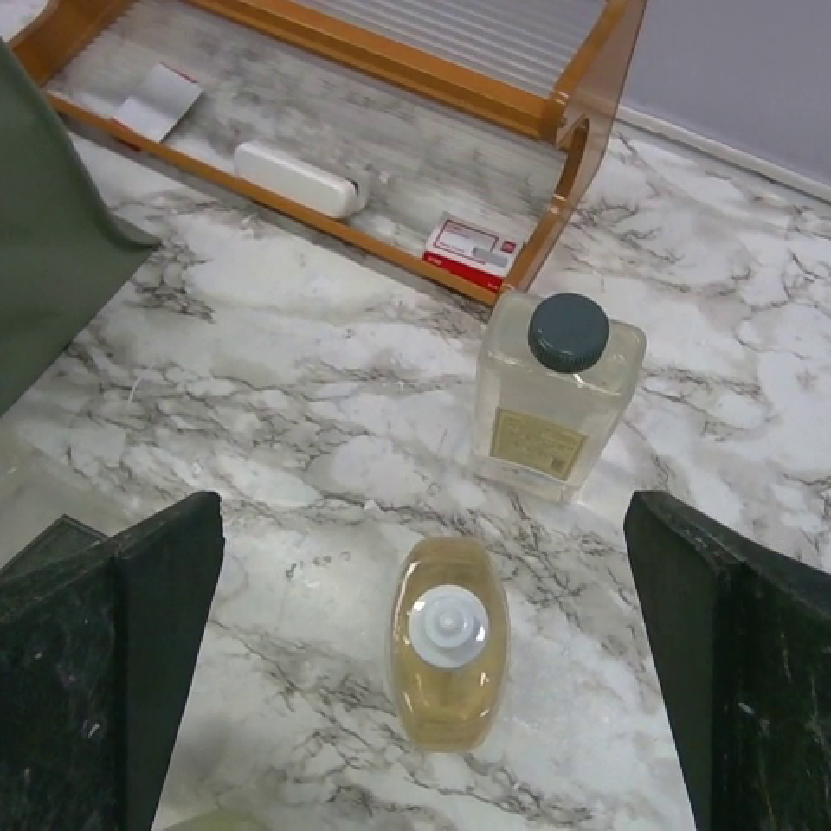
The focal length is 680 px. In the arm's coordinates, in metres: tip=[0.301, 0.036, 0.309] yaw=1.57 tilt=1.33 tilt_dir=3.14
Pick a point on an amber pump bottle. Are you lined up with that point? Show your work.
Amber pump bottle: at (450, 643)
Going straight down, the gripper lands at: (435, 601)
Offset right in the picture ≈ 0.005 m
Offset up in the picture ≈ -0.015 m
Picture right, in the arm's axes = (cos(yaw), sin(yaw)) = (cos(1.57), sin(1.57)) = (0.001, 1.000)
Picture up, in the arm's axes = (-sin(yaw), cos(yaw)) = (-1.000, 0.001)
Move = offset right × picture right + offset up × picture up = 0.005 × (0.001, 1.000) + (-0.015) × (-1.000, 0.001) = (0.015, 0.005) m
New position = tip + move = (0.301, 0.036) + (0.015, 0.005) = (0.316, 0.041) m
Length of the move = √(0.015² + 0.005²) = 0.016 m
Lined up (within 0.02 m)? 0.016 < 0.02, so yes
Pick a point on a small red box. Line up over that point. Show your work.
Small red box: at (470, 248)
Going straight down, the gripper lands at: (435, 601)
Offset right in the picture ≈ 0.023 m
Offset up in the picture ≈ 0.289 m
Picture right, in the arm's axes = (cos(yaw), sin(yaw)) = (cos(1.57), sin(1.57)) = (0.001, 1.000)
Picture up, in the arm's axes = (-sin(yaw), cos(yaw)) = (-1.000, 0.001)
Move = offset right × picture right + offset up × picture up = 0.023 × (0.001, 1.000) + 0.289 × (-1.000, 0.001) = (-0.289, 0.023) m
New position = tip + move = (0.301, 0.036) + (-0.289, 0.023) = (0.012, 0.059) m
Length of the move = √((-0.289)² + 0.023²) = 0.290 m
Lined up before the move (within 0.02 m)? 0.290 ≥ 0.02, so no
